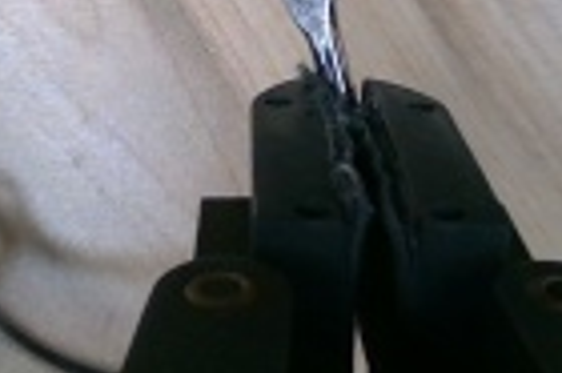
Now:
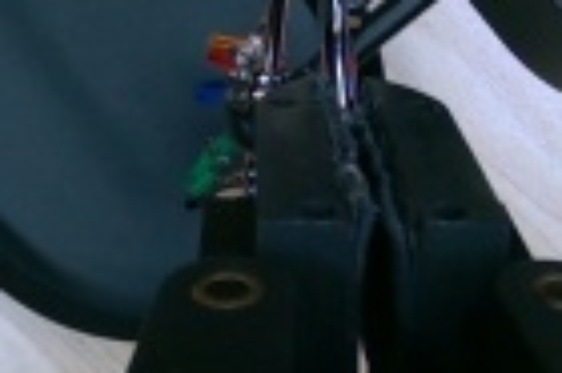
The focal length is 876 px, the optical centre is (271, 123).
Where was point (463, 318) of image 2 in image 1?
on the gripper
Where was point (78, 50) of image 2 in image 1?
out of view
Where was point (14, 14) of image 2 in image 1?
out of view
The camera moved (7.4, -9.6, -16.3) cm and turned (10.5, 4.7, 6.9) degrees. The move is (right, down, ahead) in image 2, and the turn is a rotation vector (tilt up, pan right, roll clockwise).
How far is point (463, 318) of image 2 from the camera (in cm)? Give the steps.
Same point in image 1: it moves with the camera, so can't triangulate
Depth by eye ~ 8.0 cm
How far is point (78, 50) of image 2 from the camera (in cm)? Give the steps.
Same point in image 1: out of view, so can't triangulate
Depth by eye ~ 30.7 cm
